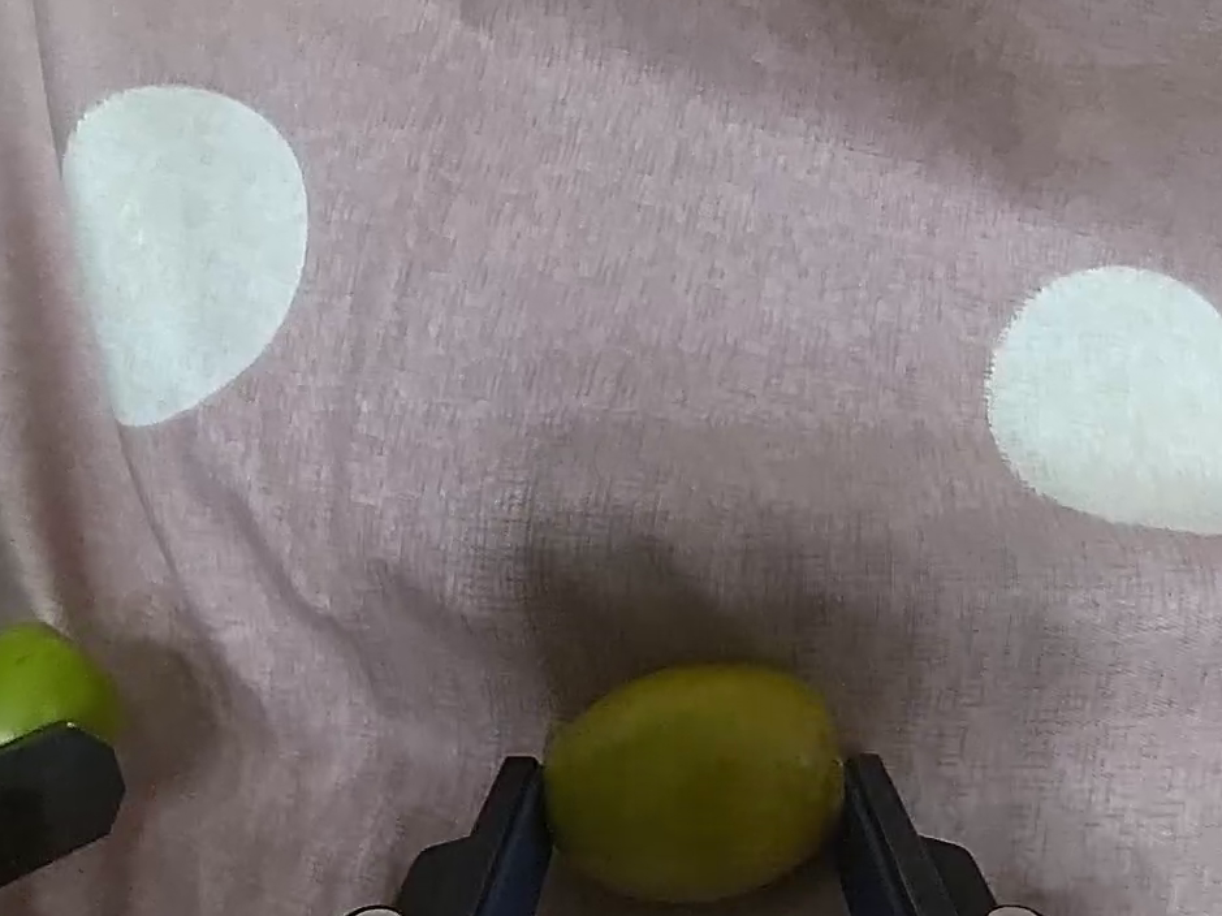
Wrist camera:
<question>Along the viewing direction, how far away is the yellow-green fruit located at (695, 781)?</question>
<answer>The depth is 10.2 centimetres.</answer>
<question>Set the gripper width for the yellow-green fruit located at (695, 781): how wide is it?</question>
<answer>Maybe 4.2 centimetres.</answer>
